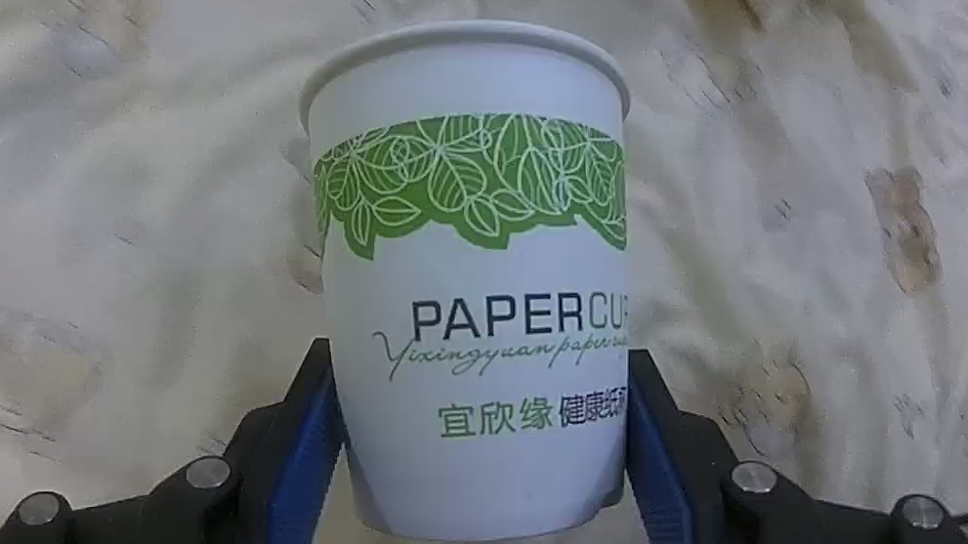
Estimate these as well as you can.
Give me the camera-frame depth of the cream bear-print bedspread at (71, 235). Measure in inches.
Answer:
6.8 inches
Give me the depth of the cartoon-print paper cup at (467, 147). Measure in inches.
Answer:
3.6 inches
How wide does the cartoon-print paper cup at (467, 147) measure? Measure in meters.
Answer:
0.052 meters
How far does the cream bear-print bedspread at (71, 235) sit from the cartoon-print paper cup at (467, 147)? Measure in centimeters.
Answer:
16.0 centimeters
